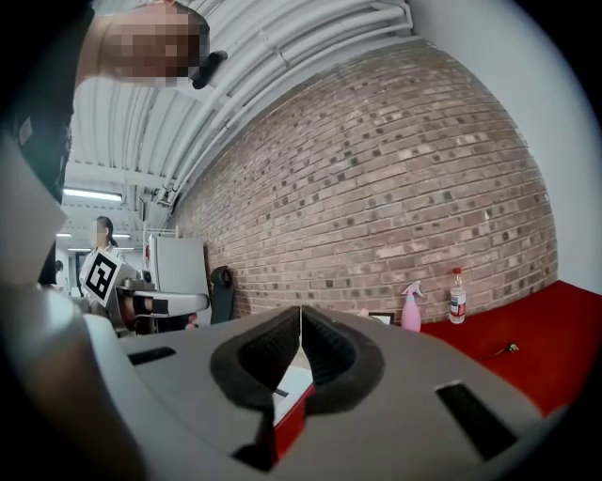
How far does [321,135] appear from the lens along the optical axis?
2.430 feet

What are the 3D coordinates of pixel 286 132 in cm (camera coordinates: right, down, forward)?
(-10.2, -75.9, 88.3)

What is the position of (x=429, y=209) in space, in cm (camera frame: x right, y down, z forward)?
(53.9, -11.9, 47.0)

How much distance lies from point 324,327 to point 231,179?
4.782 ft

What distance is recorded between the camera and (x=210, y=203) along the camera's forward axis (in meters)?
1.464

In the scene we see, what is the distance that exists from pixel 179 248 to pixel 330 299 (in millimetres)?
1465

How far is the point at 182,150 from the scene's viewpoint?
1191mm

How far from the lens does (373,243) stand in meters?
0.598

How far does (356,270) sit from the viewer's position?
638 millimetres

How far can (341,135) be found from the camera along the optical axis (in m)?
0.673

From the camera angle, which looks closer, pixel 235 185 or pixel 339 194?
pixel 339 194

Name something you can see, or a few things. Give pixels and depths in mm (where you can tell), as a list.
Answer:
- pink spray bottle (411, 307): 446 mm
- clear bottle (457, 296)

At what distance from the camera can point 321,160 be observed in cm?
74.1

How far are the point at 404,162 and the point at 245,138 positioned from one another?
1.328 meters

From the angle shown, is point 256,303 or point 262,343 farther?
point 256,303

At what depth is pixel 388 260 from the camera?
563 mm

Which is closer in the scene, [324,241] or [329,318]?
[329,318]

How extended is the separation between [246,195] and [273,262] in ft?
1.925
